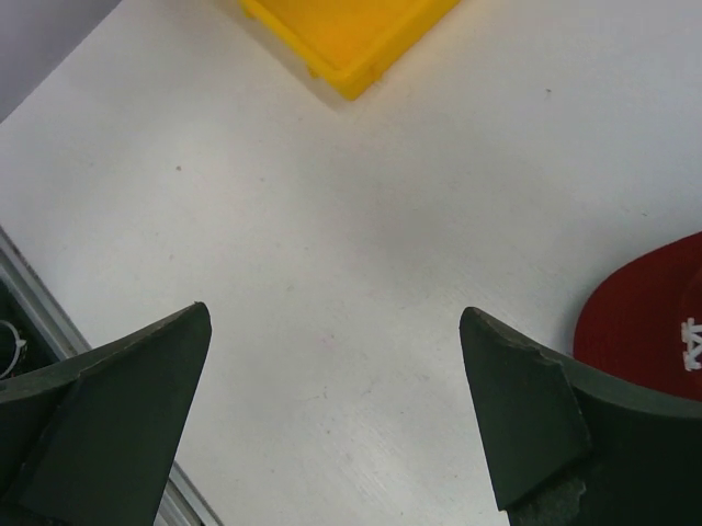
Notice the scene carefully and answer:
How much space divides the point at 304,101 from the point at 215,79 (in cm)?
12.0

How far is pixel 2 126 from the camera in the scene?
1.847 feet

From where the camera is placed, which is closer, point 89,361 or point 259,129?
point 89,361

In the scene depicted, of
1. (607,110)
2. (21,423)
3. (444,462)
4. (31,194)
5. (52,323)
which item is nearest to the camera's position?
(21,423)

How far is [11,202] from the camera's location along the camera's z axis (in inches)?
21.05

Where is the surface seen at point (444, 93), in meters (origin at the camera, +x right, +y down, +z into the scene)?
(0.099, -0.187, 0.454)

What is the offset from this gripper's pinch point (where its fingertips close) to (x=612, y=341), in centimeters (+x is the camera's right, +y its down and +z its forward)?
(20.2, 3.7, 16.9)

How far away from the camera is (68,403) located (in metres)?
0.08

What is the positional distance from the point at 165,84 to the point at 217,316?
0.987ft

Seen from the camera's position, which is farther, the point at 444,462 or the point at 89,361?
the point at 444,462

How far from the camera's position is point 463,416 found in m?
0.39

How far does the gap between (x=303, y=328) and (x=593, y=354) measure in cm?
25.7

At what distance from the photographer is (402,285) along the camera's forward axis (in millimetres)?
422

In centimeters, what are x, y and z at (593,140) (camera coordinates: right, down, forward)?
(23.6, -12.5, 41.5)

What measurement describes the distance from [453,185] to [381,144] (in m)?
0.09

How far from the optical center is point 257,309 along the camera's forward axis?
445mm

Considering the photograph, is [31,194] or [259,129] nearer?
[259,129]

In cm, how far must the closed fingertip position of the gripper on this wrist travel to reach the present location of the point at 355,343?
27.5

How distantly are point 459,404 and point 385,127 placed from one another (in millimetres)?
290

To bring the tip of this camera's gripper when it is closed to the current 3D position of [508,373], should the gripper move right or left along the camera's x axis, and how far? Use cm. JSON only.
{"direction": "right", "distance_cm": 4.5}

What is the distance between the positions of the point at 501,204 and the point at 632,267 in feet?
0.41

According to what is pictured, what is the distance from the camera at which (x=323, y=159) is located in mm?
465

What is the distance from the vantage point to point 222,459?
420mm

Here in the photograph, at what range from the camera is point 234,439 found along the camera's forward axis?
1.384 feet

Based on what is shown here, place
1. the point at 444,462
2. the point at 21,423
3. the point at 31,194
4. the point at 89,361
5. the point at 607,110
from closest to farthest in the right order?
1. the point at 21,423
2. the point at 89,361
3. the point at 444,462
4. the point at 607,110
5. the point at 31,194

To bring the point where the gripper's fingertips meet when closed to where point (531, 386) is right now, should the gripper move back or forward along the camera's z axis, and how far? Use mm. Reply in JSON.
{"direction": "back", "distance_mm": 57}

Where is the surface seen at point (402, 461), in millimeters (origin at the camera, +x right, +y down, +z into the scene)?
(46, 175, 389)
